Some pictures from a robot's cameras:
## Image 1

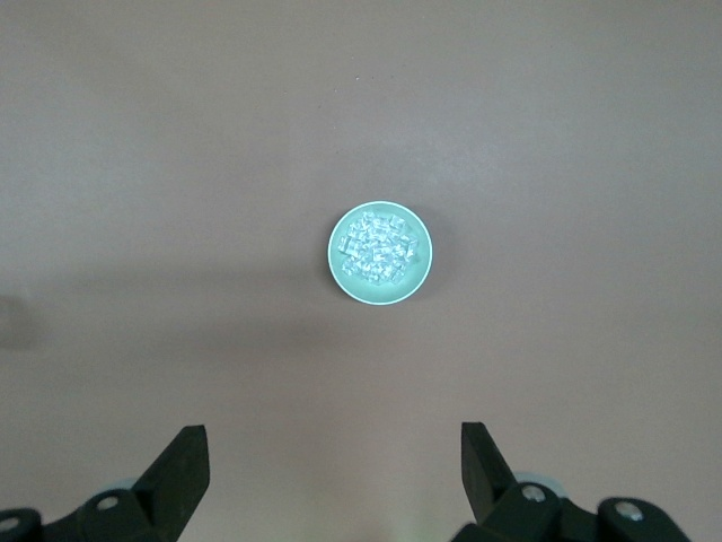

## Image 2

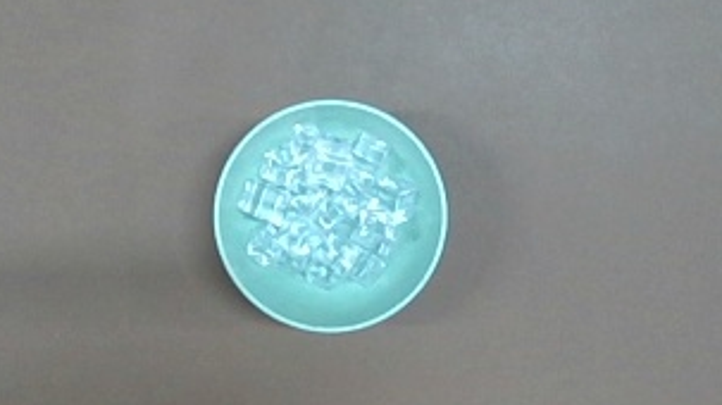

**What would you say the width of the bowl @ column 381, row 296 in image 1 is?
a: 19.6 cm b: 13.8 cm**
b

